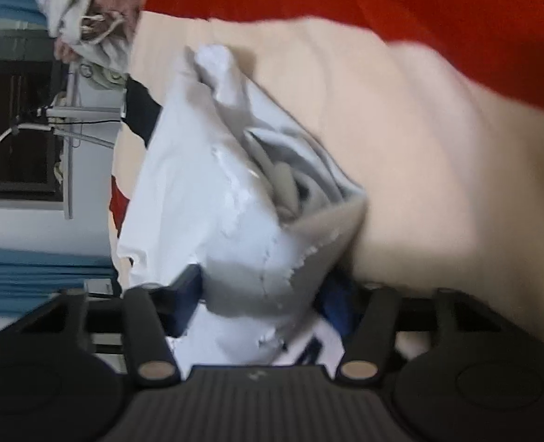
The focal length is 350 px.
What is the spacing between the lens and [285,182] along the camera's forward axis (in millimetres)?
141

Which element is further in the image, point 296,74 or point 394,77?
point 296,74

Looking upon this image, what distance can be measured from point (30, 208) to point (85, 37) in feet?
3.814

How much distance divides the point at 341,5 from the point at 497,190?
0.116 m

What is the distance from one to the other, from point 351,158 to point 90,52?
4.179 ft

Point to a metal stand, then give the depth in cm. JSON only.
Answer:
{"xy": [67, 122], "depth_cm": 128.4}

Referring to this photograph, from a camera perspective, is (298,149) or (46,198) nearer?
(298,149)

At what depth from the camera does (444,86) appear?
0.100 m

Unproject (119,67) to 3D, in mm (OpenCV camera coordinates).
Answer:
(-572, -565, 1106)

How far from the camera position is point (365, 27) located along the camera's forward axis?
0.131 m

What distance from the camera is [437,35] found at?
100 millimetres

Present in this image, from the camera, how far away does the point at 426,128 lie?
0.358 ft

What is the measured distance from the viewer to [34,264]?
170.6 centimetres

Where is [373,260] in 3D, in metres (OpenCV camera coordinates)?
(0.040, 0.016, 0.132)

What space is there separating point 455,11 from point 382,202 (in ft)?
0.256

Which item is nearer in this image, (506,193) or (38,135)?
(506,193)

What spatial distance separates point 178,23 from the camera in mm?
370

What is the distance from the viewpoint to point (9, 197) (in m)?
1.602
